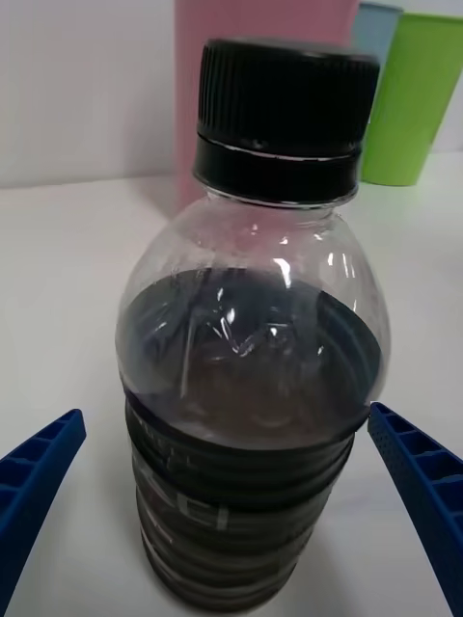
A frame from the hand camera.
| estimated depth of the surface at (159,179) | 54.8 cm |
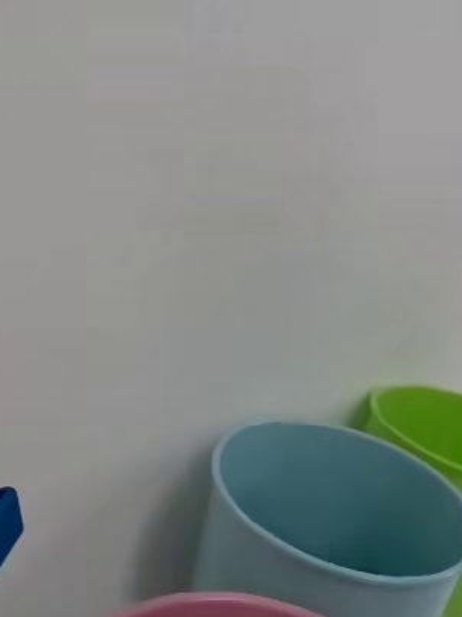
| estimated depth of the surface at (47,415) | 31.9 cm |
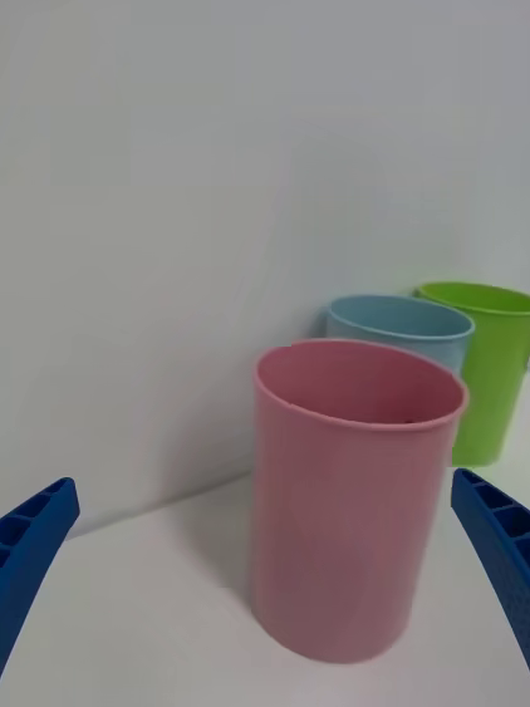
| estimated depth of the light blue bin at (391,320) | 63.8 cm |
